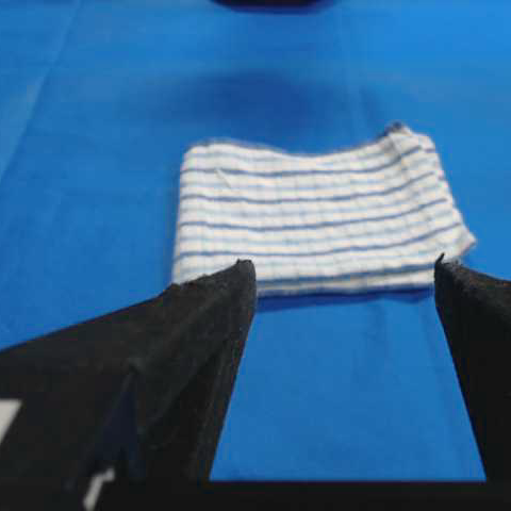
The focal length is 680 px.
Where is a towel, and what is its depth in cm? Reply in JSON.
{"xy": [358, 218], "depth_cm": 45.2}
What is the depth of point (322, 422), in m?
0.34
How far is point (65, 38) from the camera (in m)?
0.65
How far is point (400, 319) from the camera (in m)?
0.40
